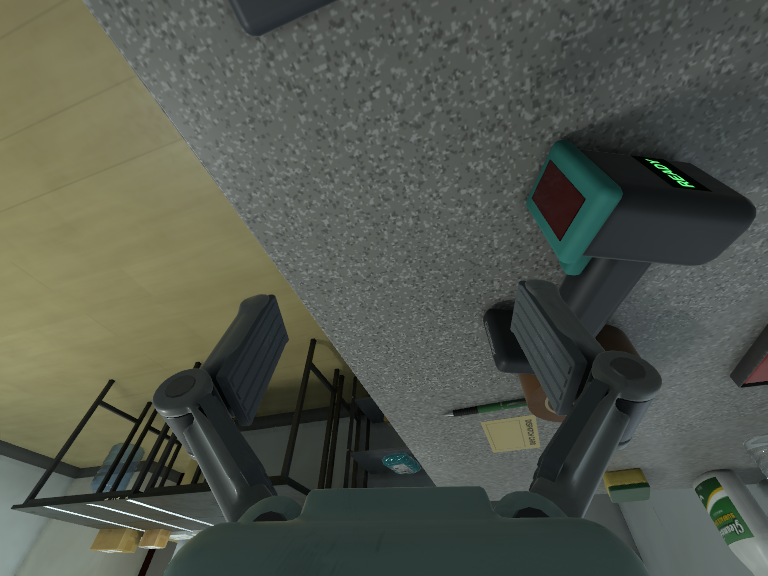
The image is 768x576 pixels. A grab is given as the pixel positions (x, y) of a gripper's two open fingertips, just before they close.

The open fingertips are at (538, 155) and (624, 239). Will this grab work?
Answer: No

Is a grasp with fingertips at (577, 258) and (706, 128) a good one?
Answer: Yes

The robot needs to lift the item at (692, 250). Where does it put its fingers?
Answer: [[596, 258], [685, 130]]

